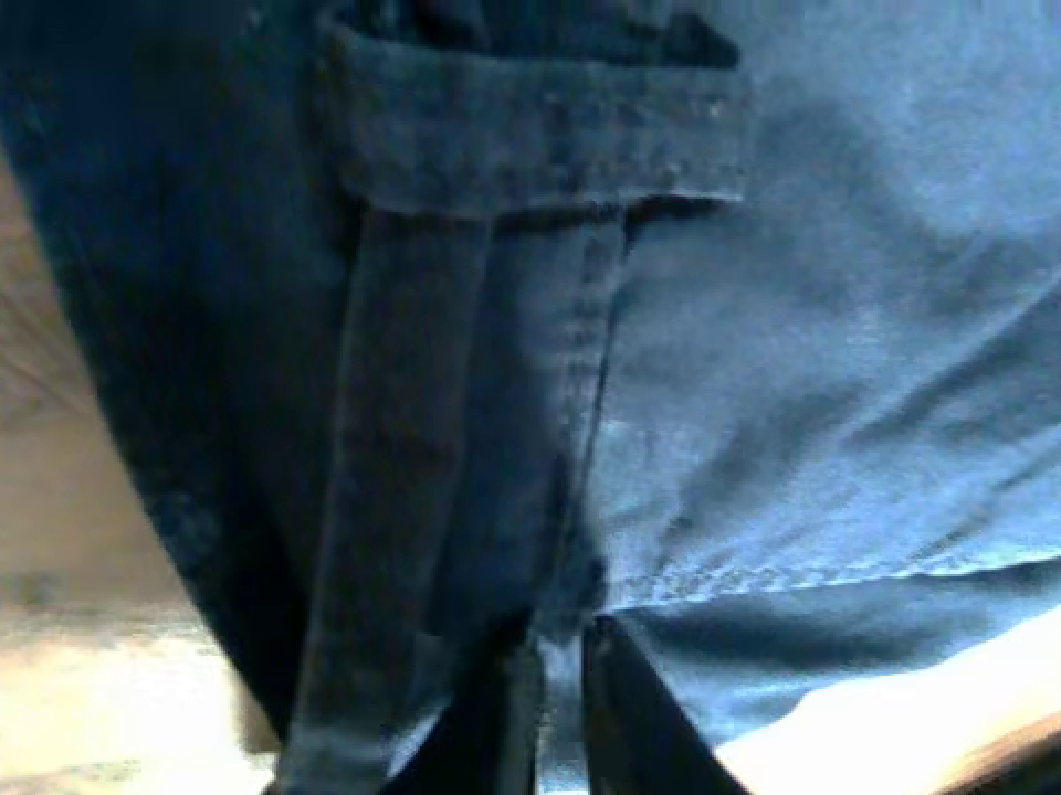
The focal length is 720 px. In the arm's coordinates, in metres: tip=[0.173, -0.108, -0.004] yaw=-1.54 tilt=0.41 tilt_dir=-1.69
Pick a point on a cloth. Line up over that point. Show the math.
Cloth: pixel (692, 321)
Where the gripper would land: (549, 641)
Error right in the picture ≈ 0.020 m
Error up in the picture ≈ 0.042 m
Picture right, in the arm's axes = (cos(yaw), sin(yaw)) = (cos(-1.54), sin(-1.54)) = (0.031, -1.000)
Picture up, in the arm's axes = (-sin(yaw), cos(yaw)) = (1.000, 0.031)
Move = error right * picture right + error up * picture up = 0.020 * (0.031, -1.000) + 0.042 * (1.000, 0.031) = (0.043, -0.019) m
Target = tip + move = (0.173, -0.108) + (0.043, -0.019) = (0.216, -0.127) m
Length of the move = sqrt(0.043^2 + (-0.019)^2) = 0.047 m
Already lined up (within 0.02 m)? 0.047 >= 0.02, so no
